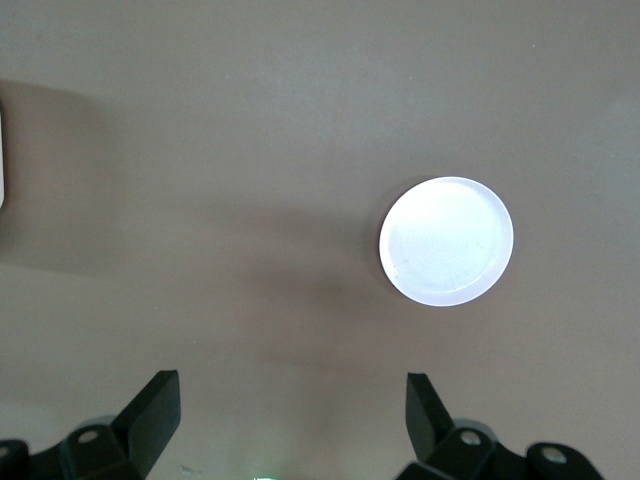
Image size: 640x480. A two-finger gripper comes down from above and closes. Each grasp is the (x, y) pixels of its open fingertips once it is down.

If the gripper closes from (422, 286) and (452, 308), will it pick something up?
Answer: No

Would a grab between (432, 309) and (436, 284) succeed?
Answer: Yes

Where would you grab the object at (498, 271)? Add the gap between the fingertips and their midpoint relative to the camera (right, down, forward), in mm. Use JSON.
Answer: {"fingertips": [[366, 227], [406, 233]], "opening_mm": 57, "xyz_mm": [90, -16, 545]}

